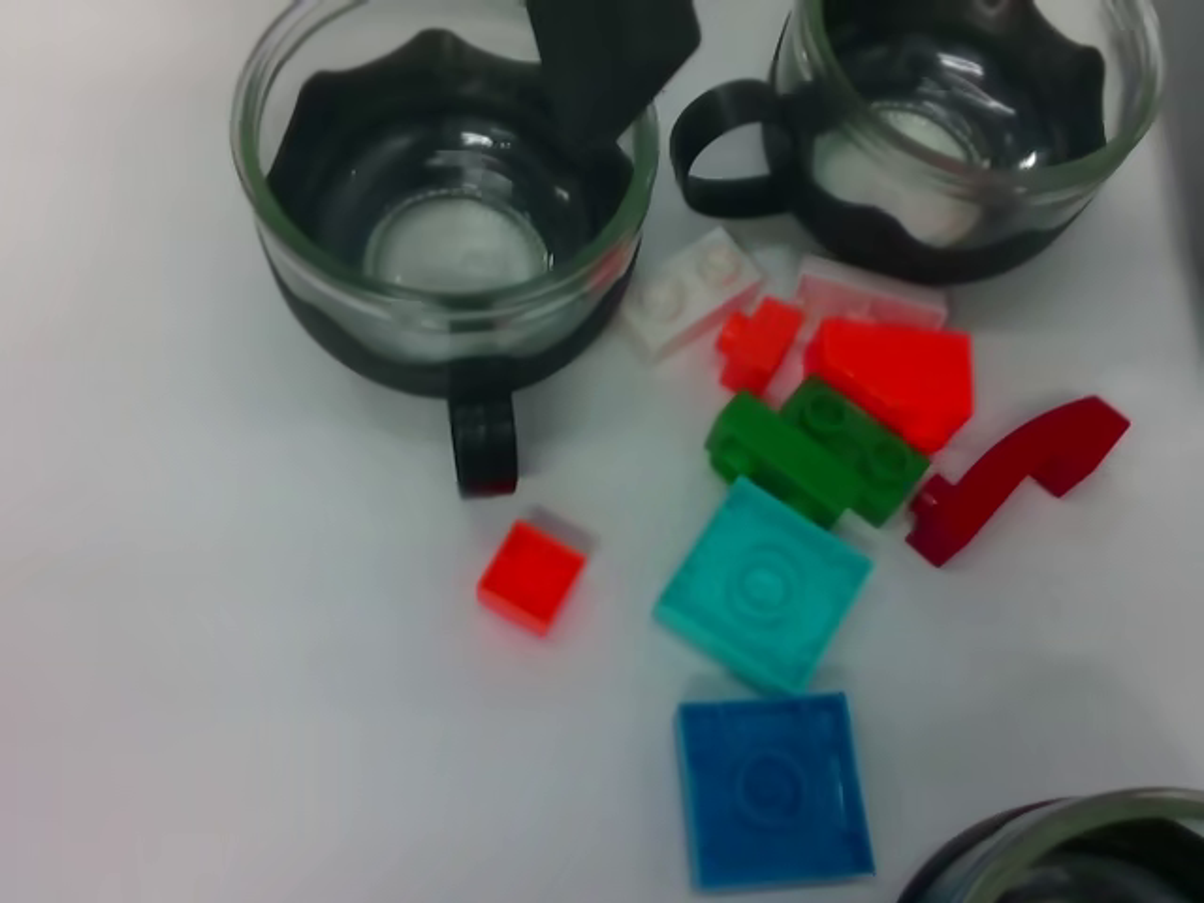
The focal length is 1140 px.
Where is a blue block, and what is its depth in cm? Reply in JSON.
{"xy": [774, 787], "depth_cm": 20.5}
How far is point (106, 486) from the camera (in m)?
0.22
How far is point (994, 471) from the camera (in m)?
0.23
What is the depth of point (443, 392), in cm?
21.8
